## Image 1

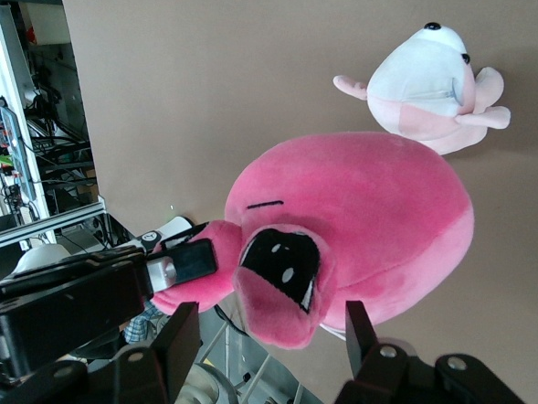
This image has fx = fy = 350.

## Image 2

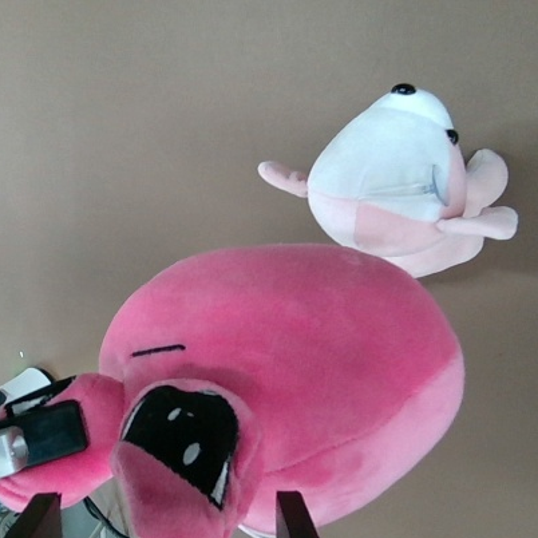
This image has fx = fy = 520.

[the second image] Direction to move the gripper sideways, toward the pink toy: right.
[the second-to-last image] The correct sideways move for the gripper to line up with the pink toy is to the right.
